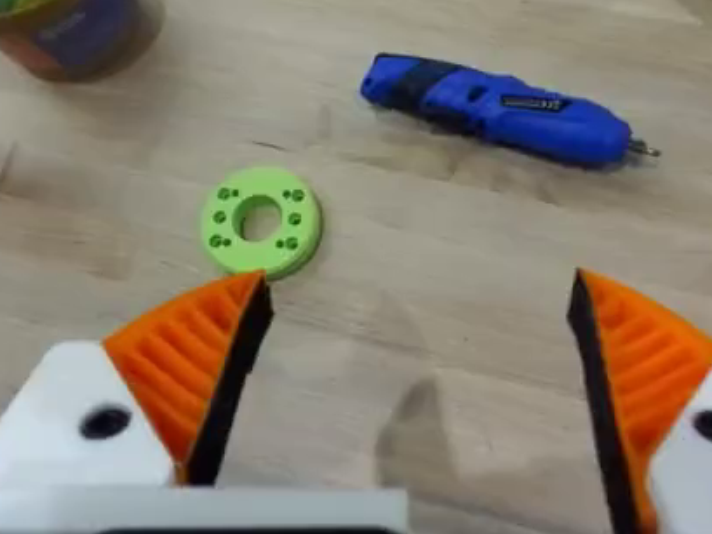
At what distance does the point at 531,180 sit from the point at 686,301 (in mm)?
142

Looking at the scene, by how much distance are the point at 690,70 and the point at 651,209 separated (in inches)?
4.99

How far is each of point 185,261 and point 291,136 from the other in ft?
0.429

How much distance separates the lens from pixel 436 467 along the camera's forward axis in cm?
43.5

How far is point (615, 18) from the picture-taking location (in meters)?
0.511

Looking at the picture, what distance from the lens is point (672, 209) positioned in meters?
0.459

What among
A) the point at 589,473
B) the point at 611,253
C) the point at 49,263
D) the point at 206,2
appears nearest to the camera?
the point at 589,473

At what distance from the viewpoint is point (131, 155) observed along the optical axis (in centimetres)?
53.8

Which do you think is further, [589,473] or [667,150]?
[667,150]

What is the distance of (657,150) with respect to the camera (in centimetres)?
47.2

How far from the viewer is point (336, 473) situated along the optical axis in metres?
0.445

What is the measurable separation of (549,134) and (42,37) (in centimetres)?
39.0

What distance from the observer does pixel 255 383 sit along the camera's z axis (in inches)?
18.51

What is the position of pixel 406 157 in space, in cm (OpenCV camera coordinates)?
(4.0, -8.7, 50.2)

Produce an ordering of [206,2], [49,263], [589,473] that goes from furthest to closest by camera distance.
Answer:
1. [206,2]
2. [49,263]
3. [589,473]

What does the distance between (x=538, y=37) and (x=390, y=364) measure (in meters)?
0.297

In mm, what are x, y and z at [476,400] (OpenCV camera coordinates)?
(84, 93, 443)

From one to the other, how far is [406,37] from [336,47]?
60 millimetres

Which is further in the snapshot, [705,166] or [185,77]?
[185,77]

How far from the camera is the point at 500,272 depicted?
1.526 ft

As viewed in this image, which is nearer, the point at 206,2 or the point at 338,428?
the point at 338,428

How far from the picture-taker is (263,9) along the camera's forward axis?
56.4cm

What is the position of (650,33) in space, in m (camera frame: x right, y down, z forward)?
(0.242, -0.192, 0.502)
